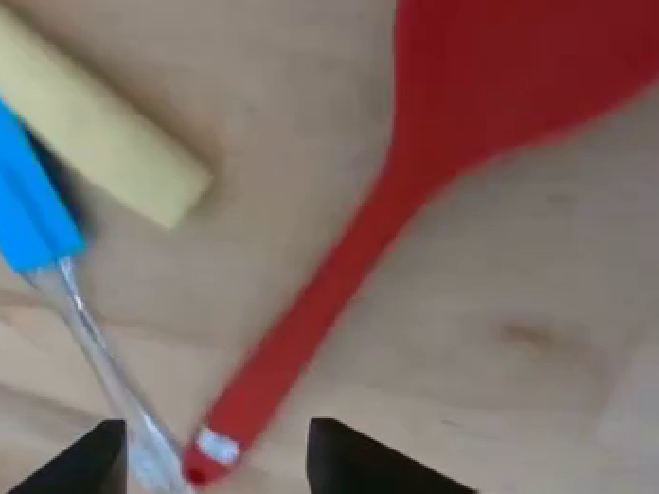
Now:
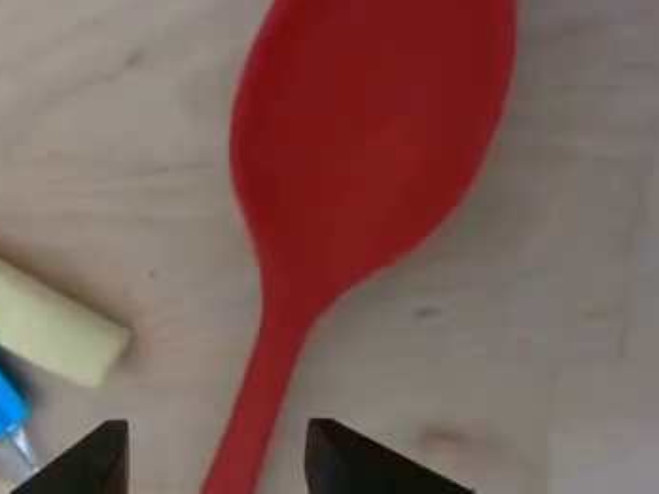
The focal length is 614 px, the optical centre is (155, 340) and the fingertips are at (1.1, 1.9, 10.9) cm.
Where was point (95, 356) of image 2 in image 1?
[175, 196]
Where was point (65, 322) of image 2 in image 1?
[151, 150]
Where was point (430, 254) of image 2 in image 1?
[589, 135]
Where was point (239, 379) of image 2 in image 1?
[327, 246]
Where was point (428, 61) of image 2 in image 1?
out of view
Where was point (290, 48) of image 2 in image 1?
out of view
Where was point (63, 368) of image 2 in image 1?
[139, 203]
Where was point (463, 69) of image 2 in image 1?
out of view
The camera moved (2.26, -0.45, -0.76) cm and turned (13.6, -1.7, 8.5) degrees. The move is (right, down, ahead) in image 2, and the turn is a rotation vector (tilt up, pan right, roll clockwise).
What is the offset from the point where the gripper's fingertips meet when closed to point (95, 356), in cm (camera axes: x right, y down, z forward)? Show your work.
Same point in image 1: (175, 196)
Lens distortion: small
Without the rotation = (175, 196) rotated by (-13.6, 1.7, -8.5) degrees = (182, 341)
Disparity in x = 182 - 95 = 87 px
Pixels from centre = 182 - 155 = 27 px
Depth = (focal length · move right - pixels from centre · move ahead) / disparity = (614 · 2.26 - 27 · (-0.76)) / 87 = (1387.64 - (-20.52)) / 87 = 1408.16 / 87 = 16.2 cm
Right of the camera = (x - centre x) · depth / focal length = (95 - 155) · 16.2 / 614 = -1.6 cm
Down from the camera = (y - centre y) · depth / focal length = (356 - 340) · 16.2 / 614 = 0.4 cm
Offset = (right, down, depth) - fingertips = (-1.6, 0.4, 16.2) - (1.1, 1.9, 10.9) = (-2.7, -1.5, 5.3) cm
Between the fingers? no
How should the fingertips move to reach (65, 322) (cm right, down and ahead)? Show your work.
Same point in image 1: (151, 150)
Lens distortion: small
Without the rotation = (151, 150) rotated by (-13.6, 1.7, -8.5) degrees = (153, 302)
Disparity in x = 153 - 65 = 88 px
Pixels from centre = 153 - 155 = -2 px
Depth = (focal length · move right - pixels from centre · move ahead) / disparity = (614 · 2.26 - (-2) · (-0.76)) / 88 = (1387.64 - 1.52) / 88 = 1386.12 / 88 = 15.8 cm
Right of the camera = (x - centre x) · depth / focal length = (65 - 155) · 15.8 / 614 = -2.3 cm
Down from the camera = (y - centre y) · depth / focal length = (322 - 340) · 15.8 / 614 = -0.5 cm
Offset = (right, down, depth) - fingertips = (-2.3, -0.5, 15.8) - (1.1, 1.9, 10.9) = (-3.4, -2.4, 4.9) cm
Between the fingers? no
